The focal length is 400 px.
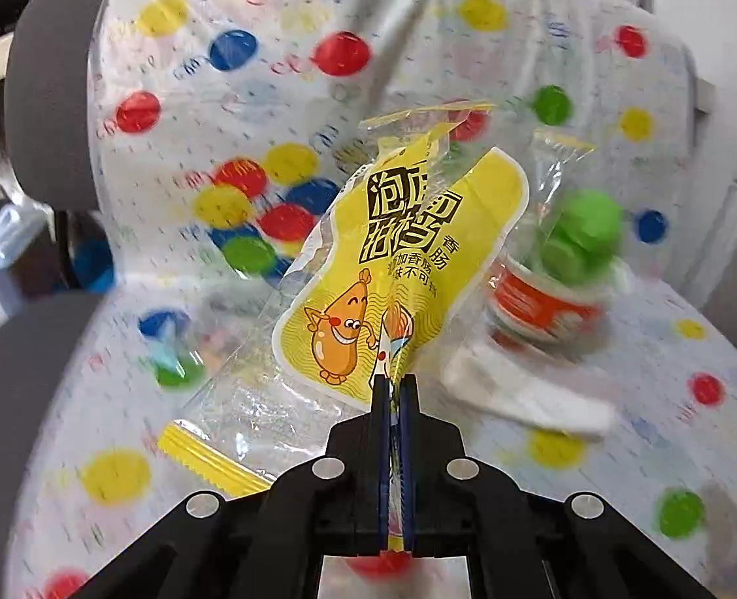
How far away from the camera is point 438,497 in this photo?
0.237 ft

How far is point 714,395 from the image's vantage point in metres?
0.28

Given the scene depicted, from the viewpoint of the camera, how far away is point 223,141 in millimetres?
312

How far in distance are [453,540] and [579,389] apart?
0.24m

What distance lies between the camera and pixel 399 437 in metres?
0.10

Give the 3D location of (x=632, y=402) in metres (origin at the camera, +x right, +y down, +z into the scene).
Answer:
(0.224, 0.090, 0.283)

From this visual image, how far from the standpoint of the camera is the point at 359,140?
1.072 feet

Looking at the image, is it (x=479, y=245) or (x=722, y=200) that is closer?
(x=479, y=245)

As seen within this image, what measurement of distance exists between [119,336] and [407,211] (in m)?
0.30

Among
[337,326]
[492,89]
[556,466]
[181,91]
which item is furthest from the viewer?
[492,89]

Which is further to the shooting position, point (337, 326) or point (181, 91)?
point (181, 91)

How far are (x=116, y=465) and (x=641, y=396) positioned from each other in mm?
415

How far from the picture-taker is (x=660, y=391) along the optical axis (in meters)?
0.29

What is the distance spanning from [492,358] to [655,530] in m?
0.18

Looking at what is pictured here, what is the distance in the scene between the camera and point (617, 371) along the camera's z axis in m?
0.31

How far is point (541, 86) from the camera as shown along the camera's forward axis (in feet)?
1.08

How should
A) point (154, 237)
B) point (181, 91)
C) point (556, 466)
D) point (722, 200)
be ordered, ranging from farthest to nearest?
point (722, 200) → point (154, 237) → point (181, 91) → point (556, 466)

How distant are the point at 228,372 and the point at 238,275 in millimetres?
133

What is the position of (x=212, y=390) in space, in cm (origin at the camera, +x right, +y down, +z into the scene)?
(-11.5, 6.6, 27.4)

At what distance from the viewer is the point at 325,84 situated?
0.957 feet

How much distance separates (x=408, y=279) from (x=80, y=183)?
37.3cm

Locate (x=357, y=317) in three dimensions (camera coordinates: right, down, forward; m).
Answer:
(-0.004, 0.006, 0.137)

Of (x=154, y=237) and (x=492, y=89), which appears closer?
(x=492, y=89)
